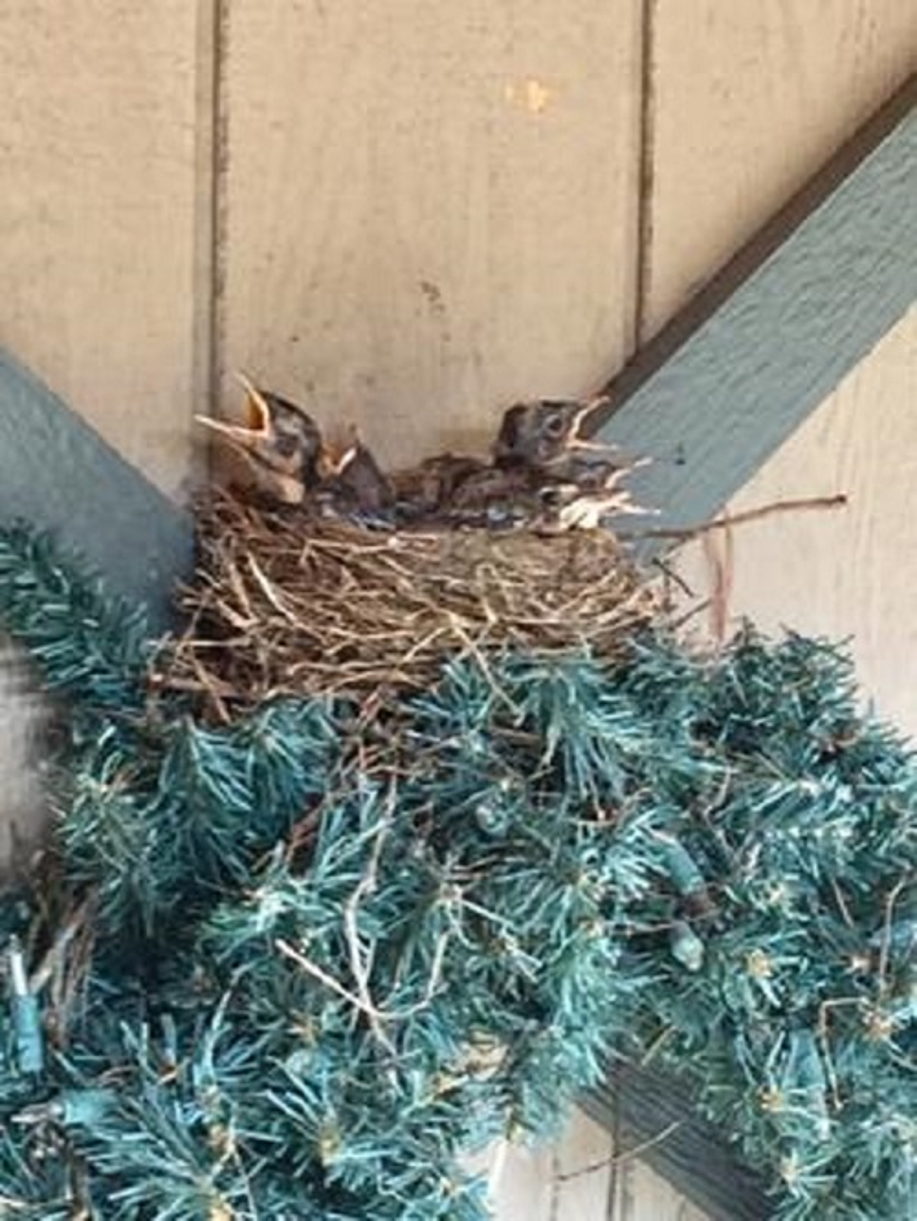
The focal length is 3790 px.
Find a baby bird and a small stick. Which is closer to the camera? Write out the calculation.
Baby bird: pixel (274, 444), depth ≈ 144.0 cm
Small stick: pixel (738, 517), depth ≈ 158.6 cm
Compare the depths: 144.0 < 158.6
Closer: baby bird
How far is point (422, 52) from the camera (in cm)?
157.0
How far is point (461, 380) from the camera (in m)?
1.57
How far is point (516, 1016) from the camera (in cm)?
136.8
